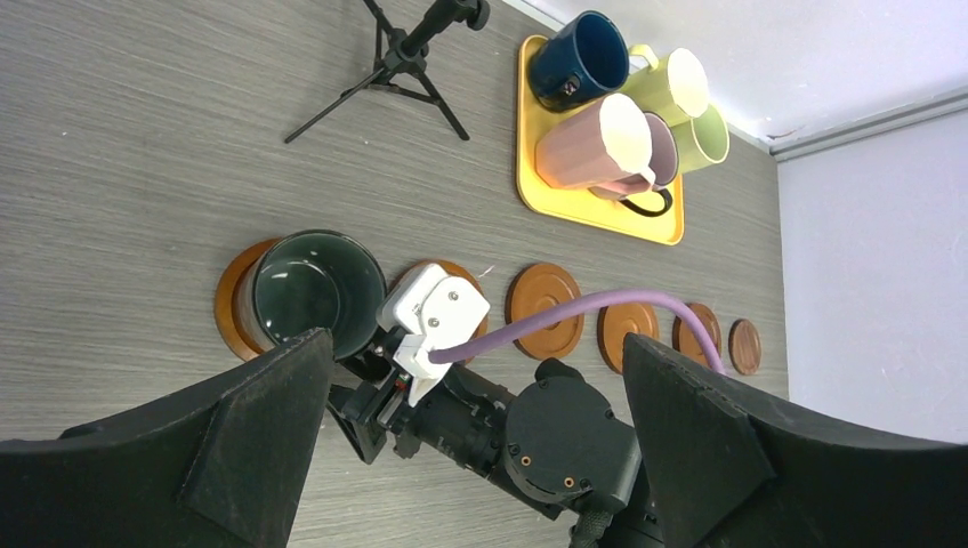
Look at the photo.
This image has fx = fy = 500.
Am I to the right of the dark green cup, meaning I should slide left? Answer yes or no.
Yes

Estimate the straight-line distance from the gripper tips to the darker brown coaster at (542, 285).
Approximately 41.1 centimetres

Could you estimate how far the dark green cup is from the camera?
Approximately 40.3 centimetres

